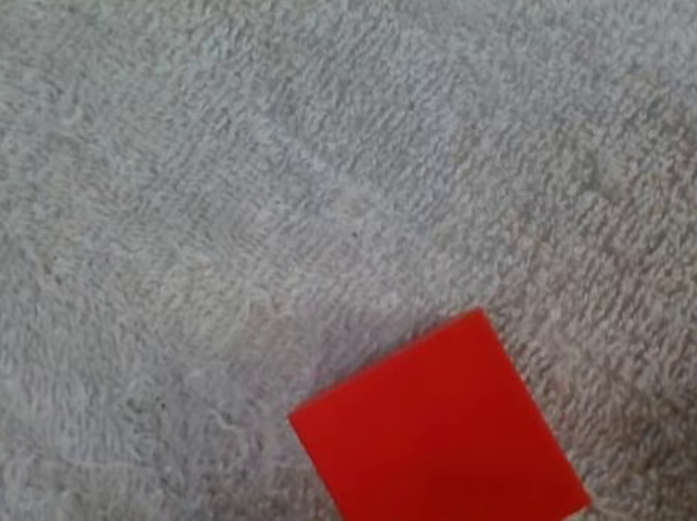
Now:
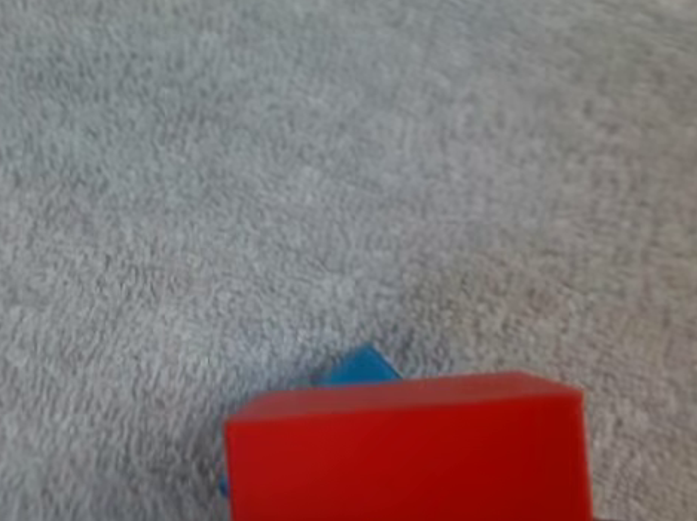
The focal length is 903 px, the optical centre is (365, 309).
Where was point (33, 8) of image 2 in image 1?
out of view
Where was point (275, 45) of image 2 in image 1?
out of view
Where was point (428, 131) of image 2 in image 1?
out of view
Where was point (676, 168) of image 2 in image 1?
out of view
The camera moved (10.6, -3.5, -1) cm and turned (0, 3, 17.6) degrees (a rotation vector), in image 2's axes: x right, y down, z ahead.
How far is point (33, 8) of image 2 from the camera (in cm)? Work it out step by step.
In image 1: out of view, so can't triangulate
Depth by eye ≈ 21.1 cm
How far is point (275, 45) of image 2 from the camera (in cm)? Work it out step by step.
In image 1: out of view, so can't triangulate
Depth by eye ≈ 21.5 cm
